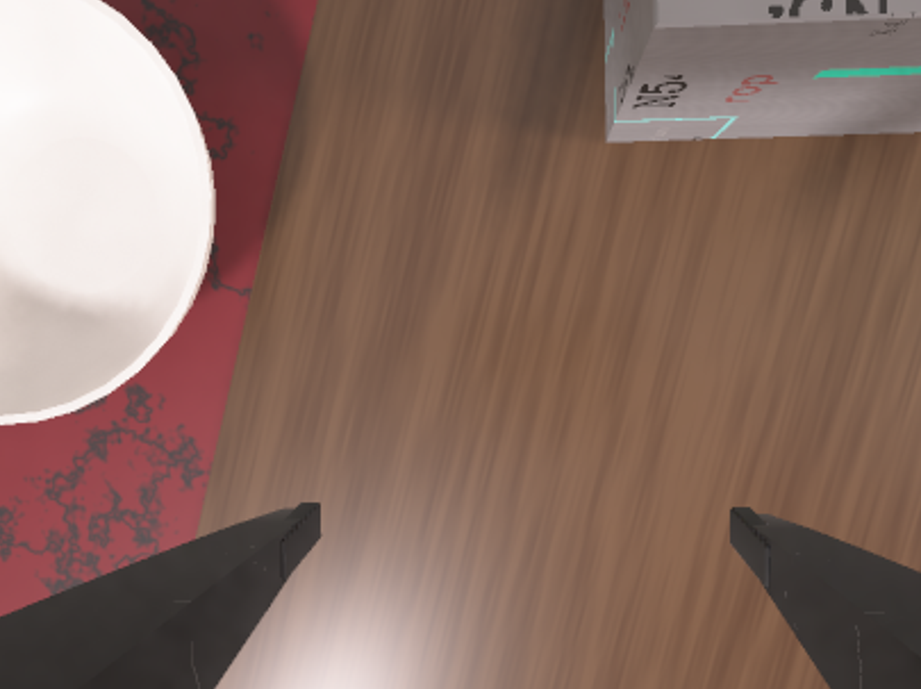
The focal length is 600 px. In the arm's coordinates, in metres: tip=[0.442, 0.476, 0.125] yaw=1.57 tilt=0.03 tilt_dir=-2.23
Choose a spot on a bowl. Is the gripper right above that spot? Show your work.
Bowl: pixel (53, 198)
Spot straight below the gripper: (530, 431)
Error right in the picture: about -0.186 m
Error up in the picture: about 0.090 m
Picture right, in the arm's axes = (cos(yaw), sin(yaw)) = (cos(1.57), sin(1.57)) = (0.001, 1.000)
Picture up, in the arm's axes = (-sin(yaw), cos(yaw)) = (-1.000, 0.001)
Move = error right * picture right + error up * picture up = -0.186 * (0.001, 1.000) + 0.090 * (-1.000, 0.001) = (-0.090, -0.186) m
New position = tip + move = (0.442, 0.476) + (-0.090, -0.186) = (0.352, 0.290) m
Length of the move = sqrt((-0.090)^2 + (-0.186)^2) = 0.207 m
Lined up (within 0.02 m)? 0.207 >= 0.02, so no
